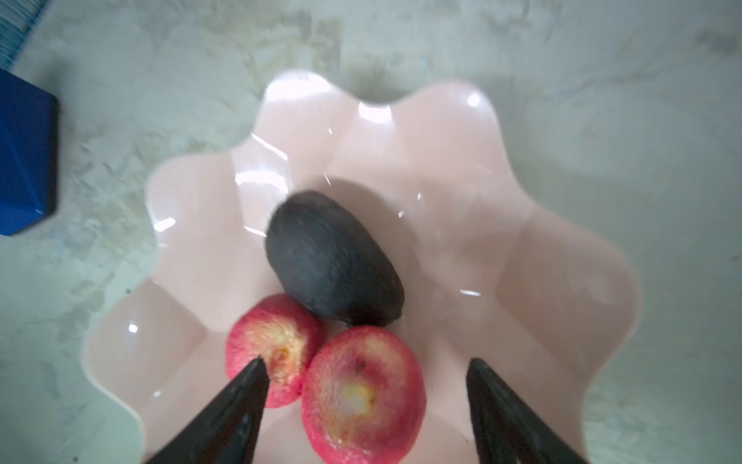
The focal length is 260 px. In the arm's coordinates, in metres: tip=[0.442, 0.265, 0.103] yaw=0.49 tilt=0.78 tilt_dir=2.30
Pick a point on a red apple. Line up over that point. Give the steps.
Red apple: pixel (364, 387)
Where the gripper would land: (377, 363)
Offset right in the image ≈ -0.006 m
Offset up in the image ≈ -0.009 m
Image right, in the arm's axes = (cos(yaw), sin(yaw)) = (cos(0.49), sin(0.49)) = (0.882, 0.471)
Image up, in the arm's axes = (-sin(yaw), cos(yaw)) = (-0.471, 0.882)
Move = offset right · image right + offset up · image up = -0.006 · (0.882, 0.471) + (-0.009) · (-0.471, 0.882) = (-0.001, -0.011) m
New position = tip + move = (0.442, 0.265) + (-0.001, -0.011) = (0.441, 0.254) m
Length of the move = √((-0.001)² + (-0.011)²) = 0.011 m
Lined up before moving (within 0.02 m)? 0.011 < 0.02, so yes
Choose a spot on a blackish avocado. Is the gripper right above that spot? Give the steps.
Blackish avocado: pixel (333, 268)
Where the gripper would land: (377, 363)
Offset right in the image ≈ -0.021 m
Offset up in the image ≈ 0.041 m
Image right, in the arm's axes = (cos(yaw), sin(yaw)) = (cos(0.49), sin(0.49)) = (0.882, 0.471)
Image up, in the arm's axes = (-sin(yaw), cos(yaw)) = (-0.471, 0.882)
Move = offset right · image right + offset up · image up = -0.021 · (0.882, 0.471) + 0.041 · (-0.471, 0.882) = (-0.038, 0.026) m
New position = tip + move = (0.442, 0.265) + (-0.038, 0.026) = (0.404, 0.291) m
Length of the move = √((-0.038)² + 0.026²) = 0.046 m
Lined up (within 0.02 m)? 0.046 ≥ 0.02, so no
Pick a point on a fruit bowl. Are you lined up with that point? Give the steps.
Fruit bowl: pixel (524, 295)
Where the gripper would land: (377, 363)
Offset right in the image ≈ 0.070 m
Offset up in the image ≈ 0.027 m
Image right, in the arm's axes = (cos(yaw), sin(yaw)) = (cos(0.49), sin(0.49)) = (0.882, 0.471)
Image up, in the arm's axes = (-sin(yaw), cos(yaw)) = (-0.471, 0.882)
Move = offset right · image right + offset up · image up = 0.070 · (0.882, 0.471) + 0.027 · (-0.471, 0.882) = (0.049, 0.057) m
New position = tip + move = (0.442, 0.265) + (0.049, 0.057) = (0.491, 0.322) m
Length of the move = √(0.049² + 0.057²) = 0.075 m
Lined up (within 0.02 m)? 0.075 ≥ 0.02, so no
